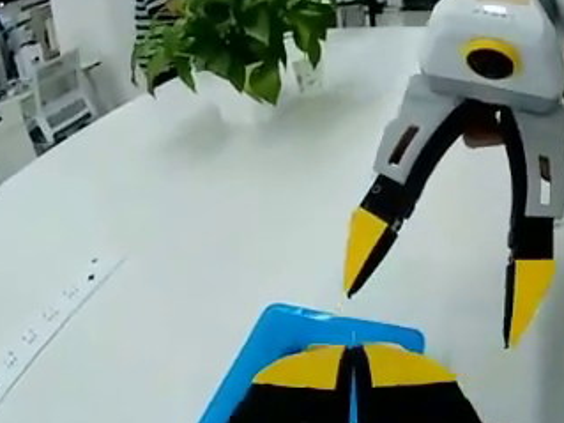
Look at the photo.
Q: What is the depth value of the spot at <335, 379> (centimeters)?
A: 9.3
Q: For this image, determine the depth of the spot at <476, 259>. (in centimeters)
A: 34.6
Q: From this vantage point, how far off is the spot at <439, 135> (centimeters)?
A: 19.2
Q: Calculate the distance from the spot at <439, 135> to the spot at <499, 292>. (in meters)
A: 0.202
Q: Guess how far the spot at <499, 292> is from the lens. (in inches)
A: 12.0
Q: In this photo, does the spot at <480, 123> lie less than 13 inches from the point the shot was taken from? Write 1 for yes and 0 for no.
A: 1
